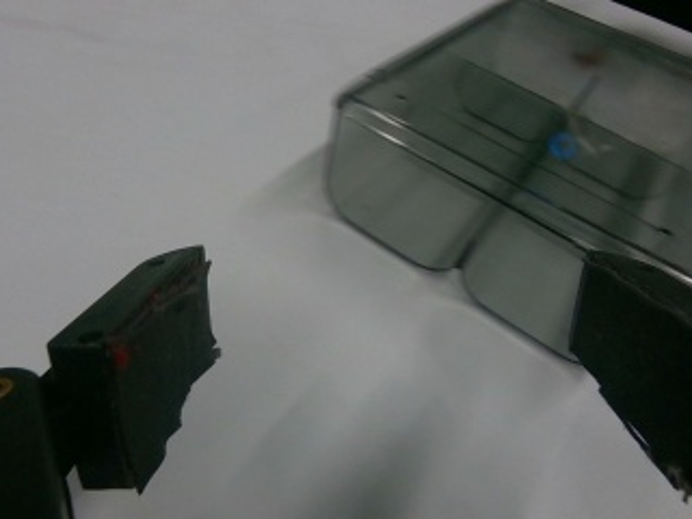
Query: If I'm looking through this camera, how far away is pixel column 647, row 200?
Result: about 23.4 cm
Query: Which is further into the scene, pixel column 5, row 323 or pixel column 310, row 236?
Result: pixel column 310, row 236
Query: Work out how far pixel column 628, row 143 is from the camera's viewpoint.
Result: about 27.1 cm
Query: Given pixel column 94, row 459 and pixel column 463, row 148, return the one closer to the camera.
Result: pixel column 94, row 459
